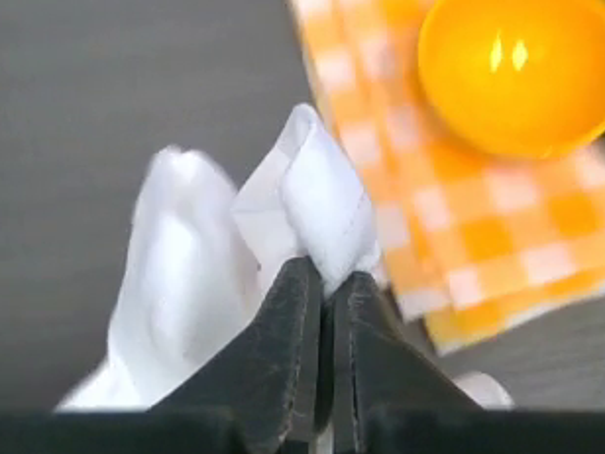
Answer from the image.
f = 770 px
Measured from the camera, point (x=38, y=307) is 41.5 cm away.
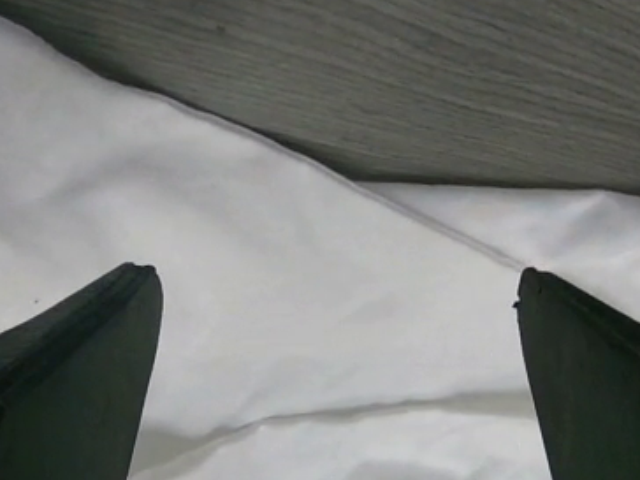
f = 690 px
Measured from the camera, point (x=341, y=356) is 28.6 cm away.
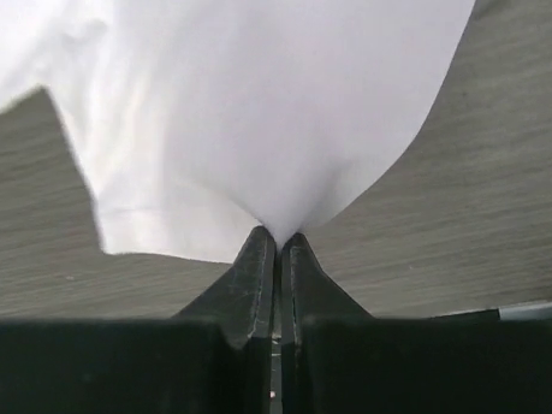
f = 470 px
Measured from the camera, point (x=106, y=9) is 22.1 cm away.
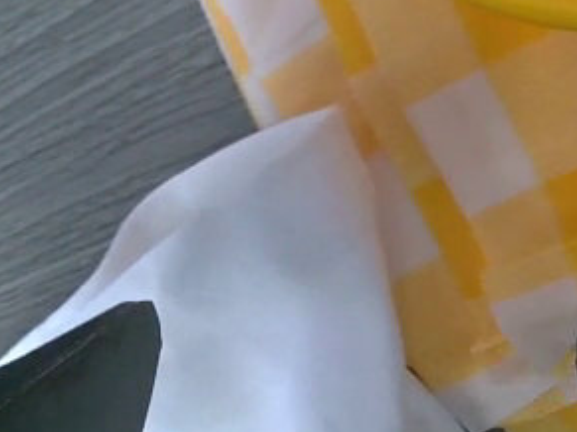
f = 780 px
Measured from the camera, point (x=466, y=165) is 15.0 cm away.
